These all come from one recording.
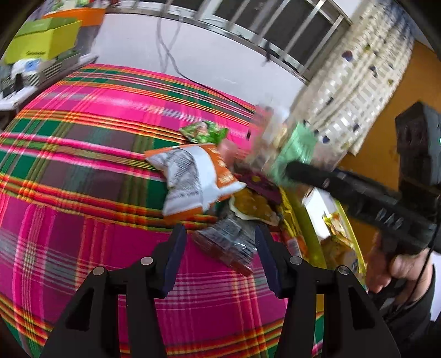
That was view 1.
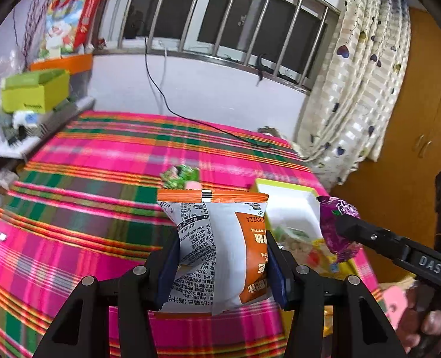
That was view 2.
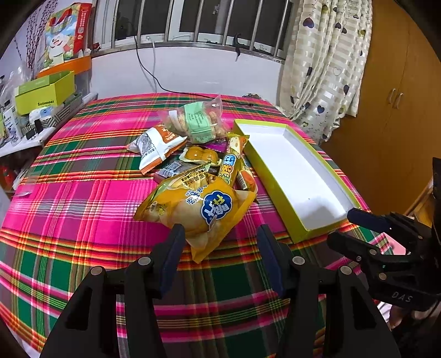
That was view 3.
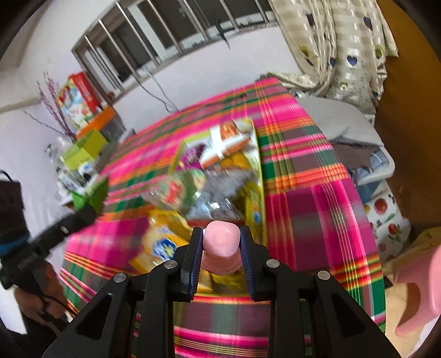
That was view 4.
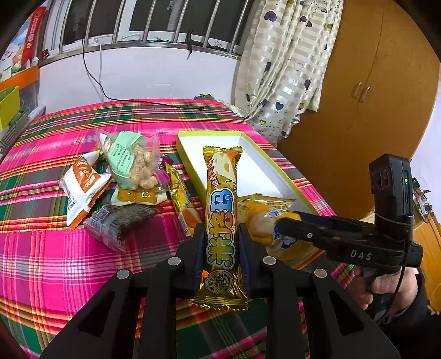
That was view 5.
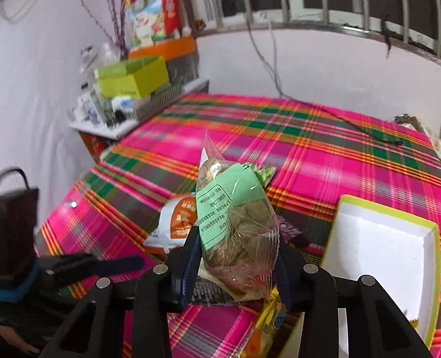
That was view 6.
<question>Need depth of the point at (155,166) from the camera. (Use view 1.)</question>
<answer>About 6.6 inches from the camera.</answer>
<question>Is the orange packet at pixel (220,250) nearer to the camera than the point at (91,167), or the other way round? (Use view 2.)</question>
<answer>The orange packet at pixel (220,250) is in front.</answer>
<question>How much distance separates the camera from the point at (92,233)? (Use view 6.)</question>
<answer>10.5 inches or so.</answer>
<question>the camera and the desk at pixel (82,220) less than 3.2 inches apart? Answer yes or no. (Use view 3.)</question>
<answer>No.</answer>
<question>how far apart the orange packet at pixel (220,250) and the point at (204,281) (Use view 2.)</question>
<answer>About 0.7 inches.</answer>
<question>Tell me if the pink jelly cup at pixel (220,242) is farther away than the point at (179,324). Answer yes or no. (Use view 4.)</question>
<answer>No.</answer>
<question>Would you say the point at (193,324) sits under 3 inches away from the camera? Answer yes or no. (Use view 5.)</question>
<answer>No.</answer>
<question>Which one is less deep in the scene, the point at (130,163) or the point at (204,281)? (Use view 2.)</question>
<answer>The point at (204,281) is in front.</answer>
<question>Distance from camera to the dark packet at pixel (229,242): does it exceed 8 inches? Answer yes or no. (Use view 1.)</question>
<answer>No.</answer>
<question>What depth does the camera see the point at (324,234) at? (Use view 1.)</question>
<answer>Somewhere near 9.9 inches.</answer>
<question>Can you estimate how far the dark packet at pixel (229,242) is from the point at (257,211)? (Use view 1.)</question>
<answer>Around 2.5 inches.</answer>
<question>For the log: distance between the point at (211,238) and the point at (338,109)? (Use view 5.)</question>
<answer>39.3 inches or so.</answer>
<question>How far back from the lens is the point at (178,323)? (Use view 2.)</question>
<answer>The camera is 5.7 inches from the point at (178,323).</answer>
